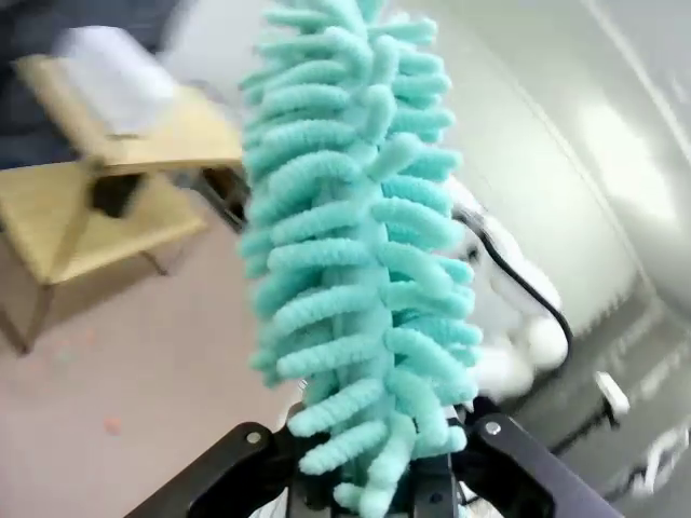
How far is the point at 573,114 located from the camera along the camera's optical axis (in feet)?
9.155

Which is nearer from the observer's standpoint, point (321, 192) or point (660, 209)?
point (321, 192)

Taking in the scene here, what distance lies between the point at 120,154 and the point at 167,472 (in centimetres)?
45.5

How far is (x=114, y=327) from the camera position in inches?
23.64

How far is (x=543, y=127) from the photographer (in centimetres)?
346.0

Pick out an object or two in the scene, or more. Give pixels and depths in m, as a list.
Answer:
- fluffy teal duster (356, 239): 0.097 m
- shelf (162, 212): 0.650 m

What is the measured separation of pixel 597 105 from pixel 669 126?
30.46 inches

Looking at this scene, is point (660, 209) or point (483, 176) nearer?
point (660, 209)

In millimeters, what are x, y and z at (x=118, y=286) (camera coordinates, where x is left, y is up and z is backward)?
(463, -14, -670)

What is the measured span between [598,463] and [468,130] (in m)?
3.306

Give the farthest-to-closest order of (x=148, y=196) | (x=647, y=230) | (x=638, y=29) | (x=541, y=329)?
1. (x=647, y=230)
2. (x=638, y=29)
3. (x=541, y=329)
4. (x=148, y=196)

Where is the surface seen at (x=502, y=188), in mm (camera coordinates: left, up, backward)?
(-1519, 930, -3710)

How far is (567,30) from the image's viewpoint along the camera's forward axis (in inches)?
76.21

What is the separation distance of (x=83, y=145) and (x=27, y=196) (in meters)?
0.221

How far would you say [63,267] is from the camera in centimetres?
38.5

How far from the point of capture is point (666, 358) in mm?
2865

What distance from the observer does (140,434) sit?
19.89 inches

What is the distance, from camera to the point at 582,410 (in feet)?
10.294
